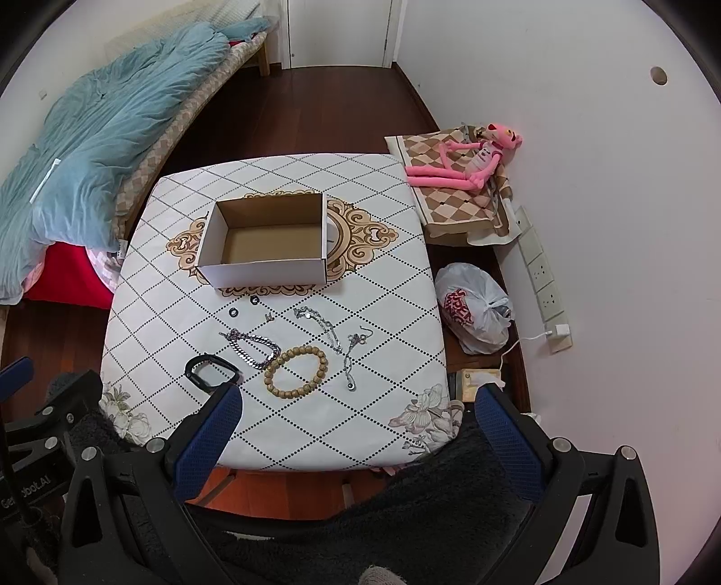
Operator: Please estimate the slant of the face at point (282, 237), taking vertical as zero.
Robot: 88°.
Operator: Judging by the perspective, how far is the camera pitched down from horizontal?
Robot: 64°.
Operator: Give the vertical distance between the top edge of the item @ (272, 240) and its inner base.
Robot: 68 mm.
